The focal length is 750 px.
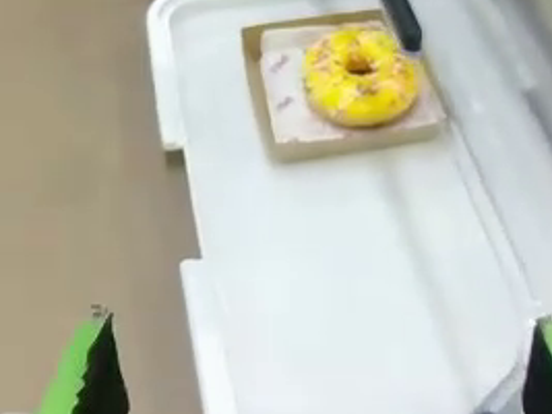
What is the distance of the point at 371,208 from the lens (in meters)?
0.542

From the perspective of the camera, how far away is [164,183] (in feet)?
1.847

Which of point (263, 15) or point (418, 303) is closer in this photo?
point (418, 303)

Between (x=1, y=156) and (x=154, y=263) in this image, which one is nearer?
(x=154, y=263)

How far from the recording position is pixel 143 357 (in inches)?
19.16

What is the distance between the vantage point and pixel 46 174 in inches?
22.30

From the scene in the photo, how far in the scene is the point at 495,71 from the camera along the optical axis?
1.251ft

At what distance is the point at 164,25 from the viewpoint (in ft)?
2.035

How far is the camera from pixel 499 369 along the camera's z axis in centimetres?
47.1

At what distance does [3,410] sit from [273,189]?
248 mm

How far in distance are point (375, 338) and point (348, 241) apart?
7.6 centimetres

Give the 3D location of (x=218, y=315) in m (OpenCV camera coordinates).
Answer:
(-0.037, 0.070, 0.476)

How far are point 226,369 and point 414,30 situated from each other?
0.232 metres

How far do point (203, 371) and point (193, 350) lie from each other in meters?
0.016

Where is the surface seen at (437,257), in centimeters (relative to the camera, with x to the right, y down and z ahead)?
(11.3, 3.7, 51.9)

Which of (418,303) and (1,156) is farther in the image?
(1,156)

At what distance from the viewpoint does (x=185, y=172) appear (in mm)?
568
